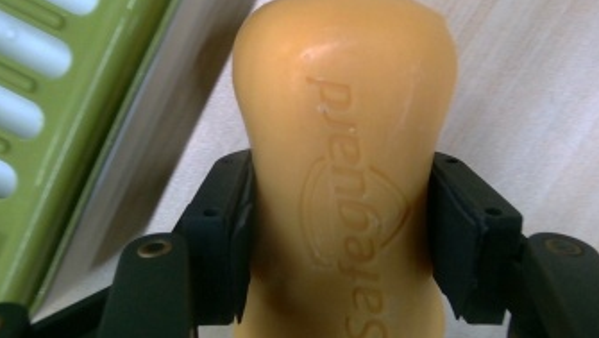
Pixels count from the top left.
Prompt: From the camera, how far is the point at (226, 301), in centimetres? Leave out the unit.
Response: 7.1

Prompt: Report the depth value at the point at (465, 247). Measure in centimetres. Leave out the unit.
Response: 7.1

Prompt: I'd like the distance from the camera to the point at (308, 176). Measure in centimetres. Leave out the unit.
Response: 7.6

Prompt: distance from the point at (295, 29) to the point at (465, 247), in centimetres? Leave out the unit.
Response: 5.1

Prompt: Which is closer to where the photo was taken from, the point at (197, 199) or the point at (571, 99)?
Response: point at (197, 199)

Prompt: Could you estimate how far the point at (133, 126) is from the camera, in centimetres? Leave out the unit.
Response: 8.4

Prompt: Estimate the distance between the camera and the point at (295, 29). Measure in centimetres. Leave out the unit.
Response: 7.3

